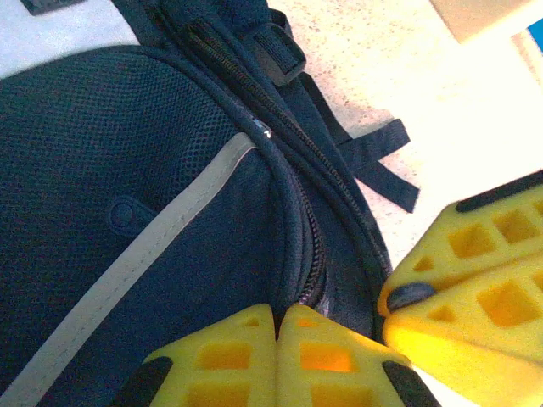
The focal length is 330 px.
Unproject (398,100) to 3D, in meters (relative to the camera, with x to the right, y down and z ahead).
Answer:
(0.120, -0.097, 0.311)

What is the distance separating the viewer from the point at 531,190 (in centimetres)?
9.3

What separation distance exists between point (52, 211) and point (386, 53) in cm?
31.2

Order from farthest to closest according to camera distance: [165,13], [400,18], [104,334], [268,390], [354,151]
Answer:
[400,18] > [354,151] > [165,13] > [104,334] > [268,390]

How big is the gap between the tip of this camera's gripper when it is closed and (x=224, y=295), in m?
0.020

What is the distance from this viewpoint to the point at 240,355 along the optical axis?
7.0 cm

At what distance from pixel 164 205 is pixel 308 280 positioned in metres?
0.057

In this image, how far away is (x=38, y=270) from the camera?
10.7 cm

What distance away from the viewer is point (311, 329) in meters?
0.075

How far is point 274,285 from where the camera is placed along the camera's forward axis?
0.297 ft

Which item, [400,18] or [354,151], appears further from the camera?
[400,18]

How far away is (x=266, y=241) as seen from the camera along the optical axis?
106mm

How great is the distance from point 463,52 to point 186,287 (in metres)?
0.399

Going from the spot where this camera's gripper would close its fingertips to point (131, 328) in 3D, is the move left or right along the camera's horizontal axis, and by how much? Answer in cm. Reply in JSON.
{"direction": "left", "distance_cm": 4.4}

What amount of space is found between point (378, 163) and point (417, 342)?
22.0 cm

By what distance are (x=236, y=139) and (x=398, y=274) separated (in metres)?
0.069

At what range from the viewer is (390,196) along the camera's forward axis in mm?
286

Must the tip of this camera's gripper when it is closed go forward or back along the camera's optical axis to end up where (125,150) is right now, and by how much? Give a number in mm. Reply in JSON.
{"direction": "forward", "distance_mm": 30}

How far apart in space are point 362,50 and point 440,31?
4.56 inches

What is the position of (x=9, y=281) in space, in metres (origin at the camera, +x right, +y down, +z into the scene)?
(-0.083, 0.025, 0.104)

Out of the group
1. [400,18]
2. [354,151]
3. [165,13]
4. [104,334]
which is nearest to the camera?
[104,334]

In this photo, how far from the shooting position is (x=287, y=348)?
0.220 ft

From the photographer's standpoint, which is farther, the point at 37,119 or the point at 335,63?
the point at 335,63

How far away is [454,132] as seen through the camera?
13.06 inches

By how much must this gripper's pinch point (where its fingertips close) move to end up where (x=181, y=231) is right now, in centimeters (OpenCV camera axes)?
(-3.0, -2.5, 1.4)

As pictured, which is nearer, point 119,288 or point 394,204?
point 119,288

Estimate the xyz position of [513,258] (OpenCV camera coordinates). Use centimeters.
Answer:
(6.2, 1.4, 8.4)
